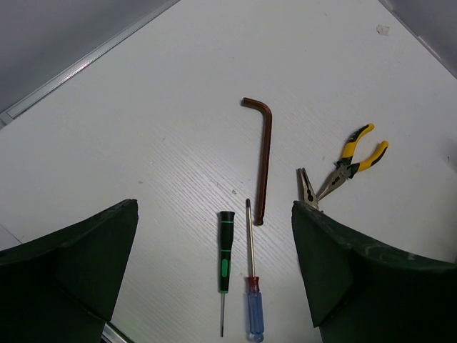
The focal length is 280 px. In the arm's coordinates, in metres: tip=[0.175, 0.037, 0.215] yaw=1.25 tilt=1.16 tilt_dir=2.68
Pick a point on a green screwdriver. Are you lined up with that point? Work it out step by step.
Green screwdriver: pixel (226, 232)
Where the gripper would land if it went straight down: (167, 228)
Gap right in the image ≈ 0.069 m
Gap up in the image ≈ -0.004 m
Image right, in the arm's axes = (cos(yaw), sin(yaw)) = (cos(1.25), sin(1.25)) = (0.315, 0.949)
Image up, in the arm's axes = (-sin(yaw), cos(yaw)) = (-0.949, 0.315)
Move = gap right × image right + gap up × image up = 0.069 × (0.315, 0.949) + (-0.004) × (-0.949, 0.315) = (0.026, 0.064) m
Target = tip + move = (0.175, 0.037) + (0.026, 0.064) = (0.201, 0.101) m
Length of the move = √(0.026² + 0.064²) = 0.069 m
Lined up (within 0.02 m)? 0.069 ≥ 0.02, so no
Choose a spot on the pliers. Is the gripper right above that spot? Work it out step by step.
Pliers: pixel (346, 169)
Where the gripper would land if it went straight down: (167, 228)
Gap right in the image ≈ 0.255 m
Gap up in the image ≈ 0.091 m
Image right, in the arm's axes = (cos(yaw), sin(yaw)) = (cos(1.25), sin(1.25)) = (0.315, 0.949)
Image up, in the arm's axes = (-sin(yaw), cos(yaw)) = (-0.949, 0.315)
Move = gap right × image right + gap up × image up = 0.255 × (0.315, 0.949) + 0.091 × (-0.949, 0.315) = (-0.006, 0.271) m
Target = tip + move = (0.175, 0.037) + (-0.006, 0.271) = (0.169, 0.308) m
Length of the move = √((-0.006)² + 0.271²) = 0.271 m
Lined up (within 0.02 m)? 0.271 ≥ 0.02, so no
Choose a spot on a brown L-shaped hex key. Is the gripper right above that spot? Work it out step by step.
Brown L-shaped hex key: pixel (248, 103)
Where the gripper would land if it went straight down: (167, 228)
Gap right in the image ≈ 0.103 m
Gap up in the image ≈ 0.180 m
Image right, in the arm's axes = (cos(yaw), sin(yaw)) = (cos(1.25), sin(1.25)) = (0.315, 0.949)
Image up, in the arm's axes = (-sin(yaw), cos(yaw)) = (-0.949, 0.315)
Move = gap right × image right + gap up × image up = 0.103 × (0.315, 0.949) + 0.180 × (-0.949, 0.315) = (-0.138, 0.154) m
Target = tip + move = (0.175, 0.037) + (-0.138, 0.154) = (0.037, 0.191) m
Length of the move = √((-0.138)² + 0.154²) = 0.207 m
Lined up (within 0.02 m)? 0.207 ≥ 0.02, so no
